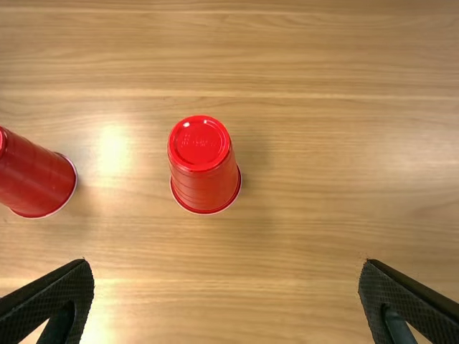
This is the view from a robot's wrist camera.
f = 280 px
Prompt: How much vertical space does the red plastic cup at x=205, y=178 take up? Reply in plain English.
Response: In this pose, the height of the red plastic cup at x=205, y=178 is 4.5 inches.

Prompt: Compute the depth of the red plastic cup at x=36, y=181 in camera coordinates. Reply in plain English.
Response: The red plastic cup at x=36, y=181 is at a depth of 12.7 inches.

